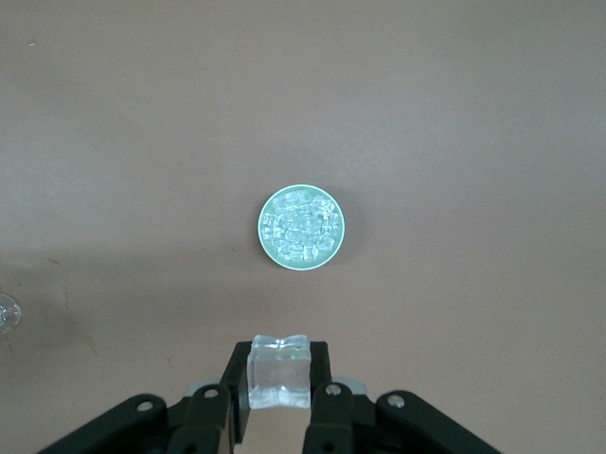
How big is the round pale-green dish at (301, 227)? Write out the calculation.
Physical size ≈ 13.5 cm
Edges: (258, 227), (345, 227)
Apparent size = 345 - 258 = 87 px
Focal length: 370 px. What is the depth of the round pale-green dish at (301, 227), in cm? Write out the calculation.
Distance from the camera = focal length × physical size / apparent size = 370 × 13.5 / 87 = 57.4 cm
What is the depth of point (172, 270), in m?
0.62
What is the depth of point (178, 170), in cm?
60.6
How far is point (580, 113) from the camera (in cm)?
60.6
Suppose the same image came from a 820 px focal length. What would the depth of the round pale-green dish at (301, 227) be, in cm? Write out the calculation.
Distance from the camera = focal length × physical size / apparent size = 820 × 13.5 / 87 = 127.2 cm
